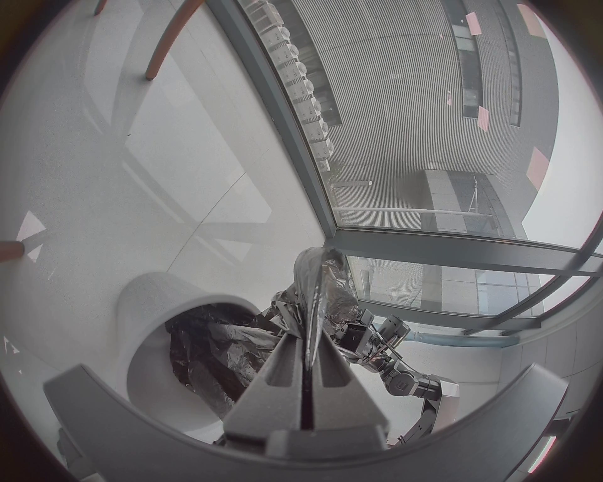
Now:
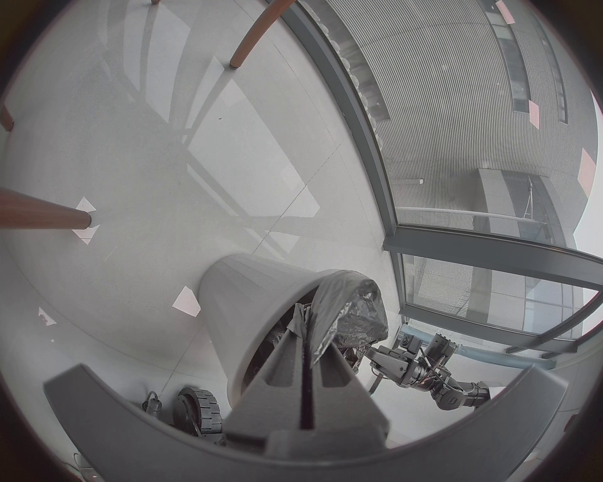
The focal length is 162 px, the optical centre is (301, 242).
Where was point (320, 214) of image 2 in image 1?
[241, 225]
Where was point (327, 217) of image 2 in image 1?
[250, 227]
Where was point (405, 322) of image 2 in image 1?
hidden
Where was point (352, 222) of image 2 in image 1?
[283, 230]
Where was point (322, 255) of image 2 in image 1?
[248, 267]
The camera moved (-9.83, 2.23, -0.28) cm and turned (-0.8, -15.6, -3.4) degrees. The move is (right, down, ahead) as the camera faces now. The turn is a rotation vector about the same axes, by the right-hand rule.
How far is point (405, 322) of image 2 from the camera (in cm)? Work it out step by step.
In image 1: hidden, so can't triangulate
Depth ≈ 218.6 cm
